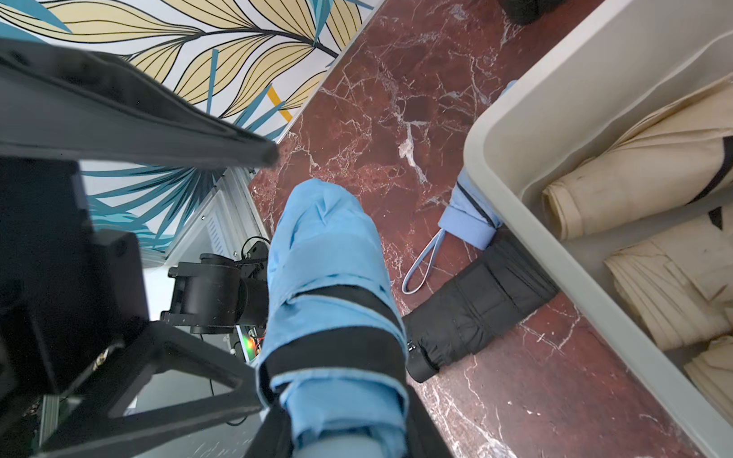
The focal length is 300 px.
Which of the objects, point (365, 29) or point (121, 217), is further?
point (121, 217)

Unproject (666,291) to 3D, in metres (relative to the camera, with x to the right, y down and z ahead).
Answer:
(0.199, 0.039, 0.218)

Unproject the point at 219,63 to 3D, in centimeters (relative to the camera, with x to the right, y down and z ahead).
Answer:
(-24.7, -25.9, 48.8)

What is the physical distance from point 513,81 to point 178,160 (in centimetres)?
36.9

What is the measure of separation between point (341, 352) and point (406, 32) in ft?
1.579

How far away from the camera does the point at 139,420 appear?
109 millimetres

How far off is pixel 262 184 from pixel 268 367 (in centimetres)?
51.4

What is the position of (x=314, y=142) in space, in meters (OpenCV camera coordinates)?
(-0.089, -0.135, 0.502)

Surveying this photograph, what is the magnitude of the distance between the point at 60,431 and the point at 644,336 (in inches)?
9.11

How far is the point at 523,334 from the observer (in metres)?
0.288

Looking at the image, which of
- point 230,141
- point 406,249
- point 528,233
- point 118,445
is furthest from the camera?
point 406,249

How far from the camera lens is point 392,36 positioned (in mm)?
463

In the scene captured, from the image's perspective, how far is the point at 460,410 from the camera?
30.1 centimetres

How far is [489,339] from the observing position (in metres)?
0.276

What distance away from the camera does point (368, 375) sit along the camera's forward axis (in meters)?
0.075

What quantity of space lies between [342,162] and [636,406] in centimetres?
38.8

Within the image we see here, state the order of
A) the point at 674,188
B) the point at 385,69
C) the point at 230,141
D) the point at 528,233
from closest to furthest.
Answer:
the point at 230,141 < the point at 528,233 < the point at 674,188 < the point at 385,69

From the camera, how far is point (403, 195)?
389 millimetres

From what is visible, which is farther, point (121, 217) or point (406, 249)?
point (121, 217)

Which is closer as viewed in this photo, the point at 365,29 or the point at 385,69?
the point at 385,69

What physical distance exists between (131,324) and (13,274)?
6.1 centimetres

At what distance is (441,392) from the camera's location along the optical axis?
313 mm

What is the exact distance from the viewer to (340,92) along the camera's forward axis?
497 millimetres
